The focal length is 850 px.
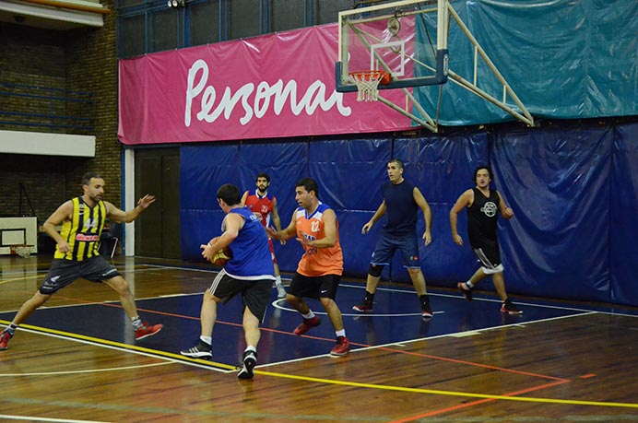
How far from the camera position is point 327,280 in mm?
9203

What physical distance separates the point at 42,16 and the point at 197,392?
17.7 m

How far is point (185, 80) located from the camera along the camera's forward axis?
21.4 m

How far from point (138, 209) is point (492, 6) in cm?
819

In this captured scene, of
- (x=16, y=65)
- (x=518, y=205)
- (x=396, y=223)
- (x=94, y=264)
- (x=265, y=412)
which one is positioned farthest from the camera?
(x=16, y=65)

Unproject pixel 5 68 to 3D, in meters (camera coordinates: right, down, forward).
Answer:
(-8.79, -4.01, 23.94)

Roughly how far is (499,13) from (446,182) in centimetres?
316

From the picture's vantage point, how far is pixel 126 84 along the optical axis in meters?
23.1

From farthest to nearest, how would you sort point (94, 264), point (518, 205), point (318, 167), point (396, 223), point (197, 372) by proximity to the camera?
point (318, 167) → point (518, 205) → point (396, 223) → point (94, 264) → point (197, 372)

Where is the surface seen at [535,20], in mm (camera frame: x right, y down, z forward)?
(3647, -3219, 14383)

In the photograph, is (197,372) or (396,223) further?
(396,223)

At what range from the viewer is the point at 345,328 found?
10742mm

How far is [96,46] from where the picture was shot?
2408 cm

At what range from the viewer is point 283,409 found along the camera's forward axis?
6.72 m

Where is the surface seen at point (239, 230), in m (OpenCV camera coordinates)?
(-0.75, 0.18, 8.02)

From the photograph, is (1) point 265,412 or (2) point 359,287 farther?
(2) point 359,287

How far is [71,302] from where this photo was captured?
13141mm

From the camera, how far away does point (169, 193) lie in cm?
2231

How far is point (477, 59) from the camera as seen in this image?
14609mm

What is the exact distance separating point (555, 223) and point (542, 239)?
0.35m

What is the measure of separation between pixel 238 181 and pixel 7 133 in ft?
21.5

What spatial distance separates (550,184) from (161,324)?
7.17 metres

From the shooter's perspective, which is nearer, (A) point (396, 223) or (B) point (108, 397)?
(B) point (108, 397)
